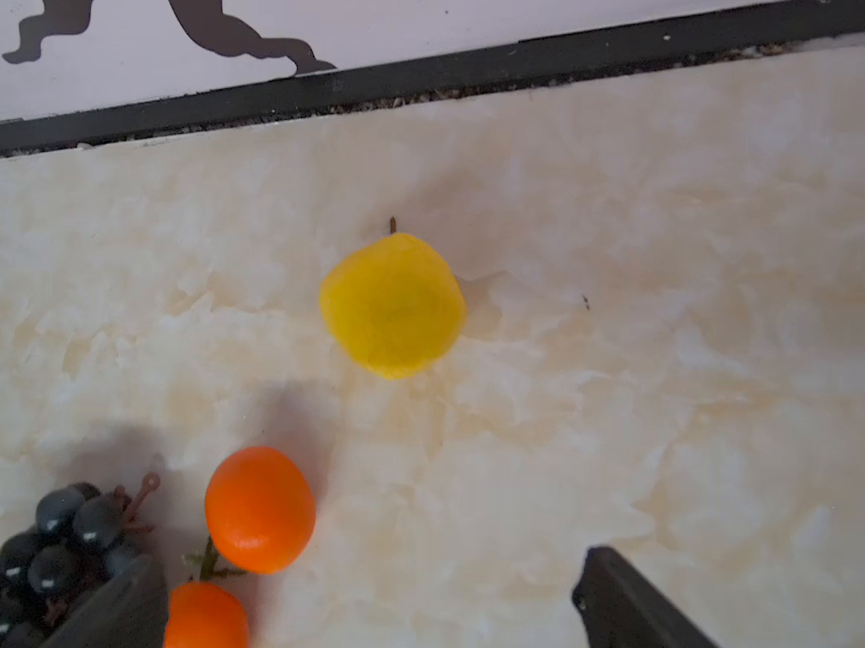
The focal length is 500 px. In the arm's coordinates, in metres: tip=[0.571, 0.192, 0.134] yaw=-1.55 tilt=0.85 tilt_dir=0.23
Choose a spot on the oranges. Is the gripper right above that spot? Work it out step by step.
Oranges: at (260, 510)
Going straight down, the gripper lands at: (441, 541)
Error right in the image ≈ -0.062 m
Error up in the image ≈ 0.010 m
Image right, in the arm's axes = (cos(yaw), sin(yaw)) = (cos(-1.55), sin(-1.55)) = (0.021, -1.000)
Image up, in the arm's axes = (-sin(yaw), cos(yaw)) = (1.000, 0.021)
Move = error right * image right + error up * image up = -0.062 * (0.021, -1.000) + 0.010 * (1.000, 0.021) = (0.009, 0.062) m
Target = tip + move = (0.571, 0.192) + (0.009, 0.062) = (0.580, 0.254) m
Length of the move = sqrt(0.009^2 + 0.062^2) = 0.063 m
Lined up (within 0.02 m)? 0.063 >= 0.02, so no
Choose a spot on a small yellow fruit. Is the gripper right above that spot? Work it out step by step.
Small yellow fruit: at (393, 306)
Going straight down, the gripper lands at: (441, 541)
Error right in the image ≈ -0.008 m
Error up in the image ≈ 0.075 m
Image right, in the arm's axes = (cos(yaw), sin(yaw)) = (cos(-1.55), sin(-1.55)) = (0.021, -1.000)
Image up, in the arm's axes = (-sin(yaw), cos(yaw)) = (1.000, 0.021)
Move = error right * image right + error up * image up = -0.008 * (0.021, -1.000) + 0.075 * (1.000, 0.021) = (0.075, 0.010) m
Target = tip + move = (0.571, 0.192) + (0.075, 0.010) = (0.646, 0.202) m
Length of the move = sqrt(0.075^2 + 0.010^2) = 0.076 m
Lined up (within 0.02 m)? 0.076 >= 0.02, so no
